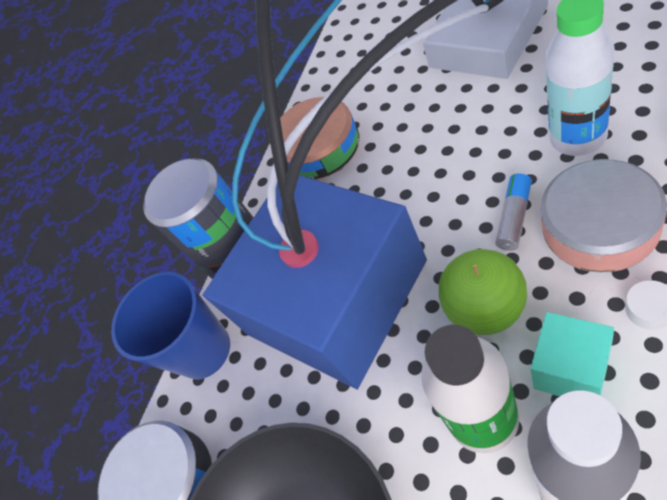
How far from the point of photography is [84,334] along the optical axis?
65.33 inches

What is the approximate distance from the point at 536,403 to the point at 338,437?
0.14 metres

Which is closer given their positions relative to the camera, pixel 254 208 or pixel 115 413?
pixel 254 208

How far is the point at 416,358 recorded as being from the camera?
17.78 inches

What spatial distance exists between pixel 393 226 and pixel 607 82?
0.639 ft

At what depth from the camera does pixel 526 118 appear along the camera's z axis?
1.750 ft

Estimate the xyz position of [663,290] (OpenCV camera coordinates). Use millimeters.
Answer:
(228, 28, 402)

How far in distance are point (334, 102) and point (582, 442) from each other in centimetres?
21.1

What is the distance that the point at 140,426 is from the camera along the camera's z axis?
0.46 meters

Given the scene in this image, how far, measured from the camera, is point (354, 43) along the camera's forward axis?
668 mm

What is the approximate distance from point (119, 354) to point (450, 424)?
1400 mm

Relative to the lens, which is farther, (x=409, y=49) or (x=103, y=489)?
(x=409, y=49)

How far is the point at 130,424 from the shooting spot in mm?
1455

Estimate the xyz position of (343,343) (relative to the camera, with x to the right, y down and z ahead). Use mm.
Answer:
(7, 66, 409)

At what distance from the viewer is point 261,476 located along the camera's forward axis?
16.87 inches

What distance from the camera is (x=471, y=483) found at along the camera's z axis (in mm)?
394

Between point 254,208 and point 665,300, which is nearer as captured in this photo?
point 665,300
